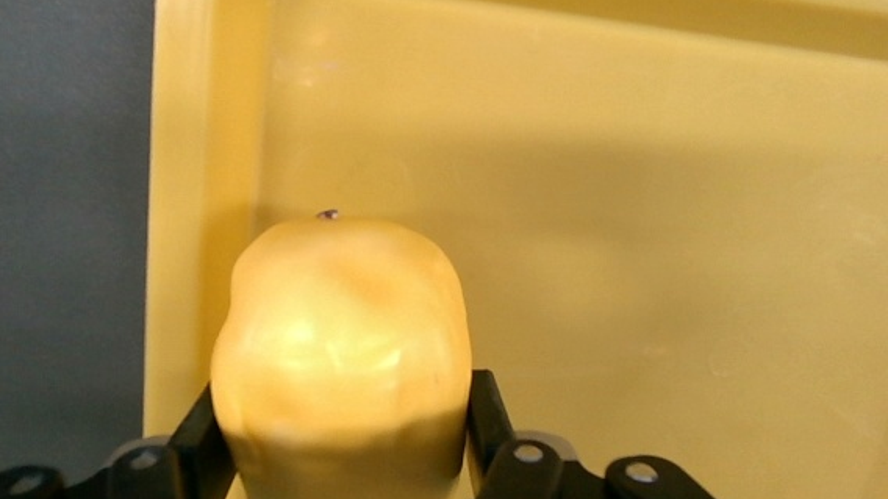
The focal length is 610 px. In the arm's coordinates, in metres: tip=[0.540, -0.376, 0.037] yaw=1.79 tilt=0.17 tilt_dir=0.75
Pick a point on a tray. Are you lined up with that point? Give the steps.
Tray: at (626, 111)
Spot straight below the gripper: (354, 426)
Error right in the image ≈ 0.088 m
Error up in the image ≈ 0.079 m
Image right, in the arm's axes = (cos(yaw), sin(yaw)) = (cos(1.79), sin(1.79)) = (-0.217, 0.976)
Image up, in the arm's axes = (-sin(yaw), cos(yaw)) = (-0.976, -0.217)
Move = error right × image right + error up × image up = 0.088 × (-0.217, 0.976) + 0.079 × (-0.976, -0.217) = (-0.096, 0.069) m
New position = tip + move = (0.540, -0.376) + (-0.096, 0.069) = (0.444, -0.307) m
Length of the move = √((-0.096)² + 0.069²) = 0.118 m
Lined up (within 0.02 m)? 0.118 ≥ 0.02, so no
